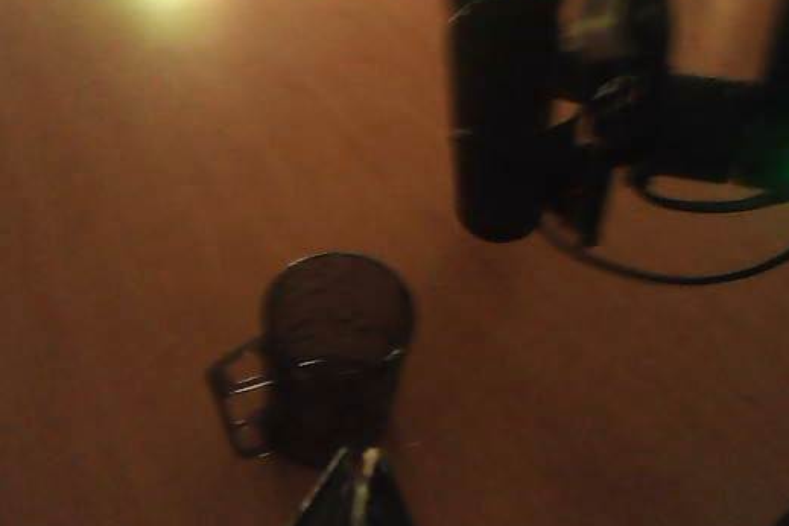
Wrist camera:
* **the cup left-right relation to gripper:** left
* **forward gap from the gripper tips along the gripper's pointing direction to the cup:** 24 cm
